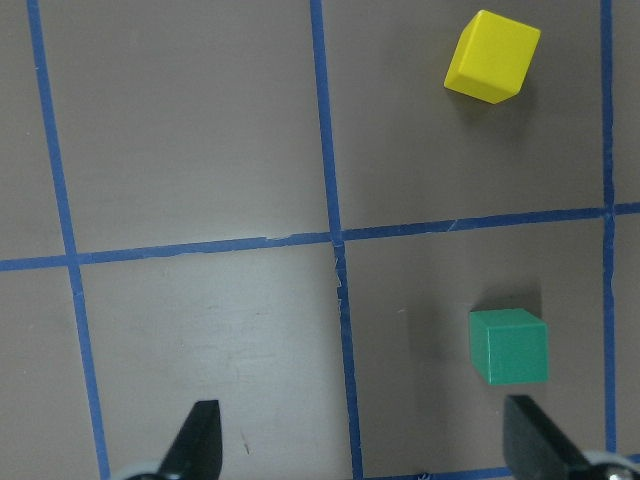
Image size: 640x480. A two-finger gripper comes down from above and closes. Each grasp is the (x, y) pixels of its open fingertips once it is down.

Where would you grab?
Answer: [[469, 376], [542, 310]]

